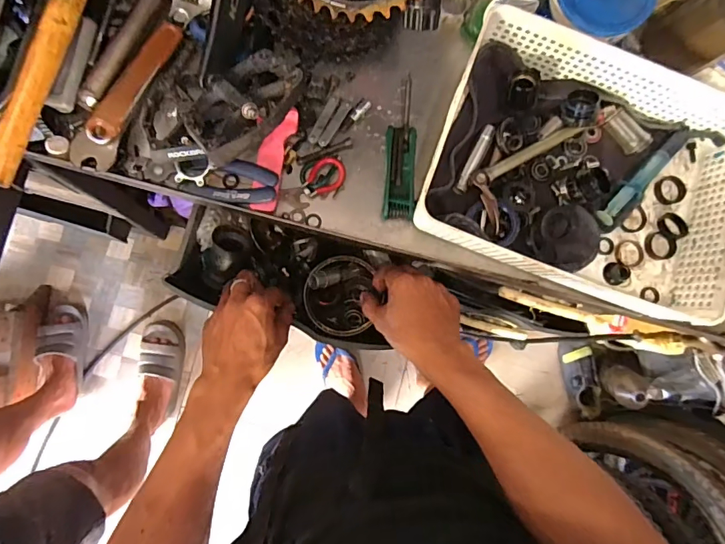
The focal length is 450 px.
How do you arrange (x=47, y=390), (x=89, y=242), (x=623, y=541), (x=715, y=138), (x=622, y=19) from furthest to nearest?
1. (x=89, y=242)
2. (x=47, y=390)
3. (x=715, y=138)
4. (x=622, y=19)
5. (x=623, y=541)

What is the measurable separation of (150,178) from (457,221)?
1.113 ft

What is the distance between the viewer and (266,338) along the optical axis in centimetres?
47.0

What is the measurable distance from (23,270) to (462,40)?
1.325 meters

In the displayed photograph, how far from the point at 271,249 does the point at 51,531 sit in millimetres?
453

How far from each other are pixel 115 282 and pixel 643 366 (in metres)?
1.468

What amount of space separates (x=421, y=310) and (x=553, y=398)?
1.052 meters

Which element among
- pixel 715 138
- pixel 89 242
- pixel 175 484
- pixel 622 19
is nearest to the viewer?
pixel 175 484

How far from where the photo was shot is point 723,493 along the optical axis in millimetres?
898

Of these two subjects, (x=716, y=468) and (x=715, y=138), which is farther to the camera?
(x=716, y=468)

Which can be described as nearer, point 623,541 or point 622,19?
point 623,541

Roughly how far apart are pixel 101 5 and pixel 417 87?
1.174ft

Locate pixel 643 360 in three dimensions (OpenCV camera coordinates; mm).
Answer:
(730, 228, 1173)

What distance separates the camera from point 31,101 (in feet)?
1.456

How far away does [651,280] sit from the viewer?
530 mm

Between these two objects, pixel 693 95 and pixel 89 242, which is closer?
pixel 693 95

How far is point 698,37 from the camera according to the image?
0.470m

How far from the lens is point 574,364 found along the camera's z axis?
1319 millimetres

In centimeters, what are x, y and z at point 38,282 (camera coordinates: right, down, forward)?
(-91.7, 2.7, 129.0)

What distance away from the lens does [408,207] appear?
0.498 metres

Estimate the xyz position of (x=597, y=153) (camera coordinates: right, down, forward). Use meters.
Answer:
(0.287, -0.145, 0.547)

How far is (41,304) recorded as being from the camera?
1282mm

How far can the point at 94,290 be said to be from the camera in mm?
1296
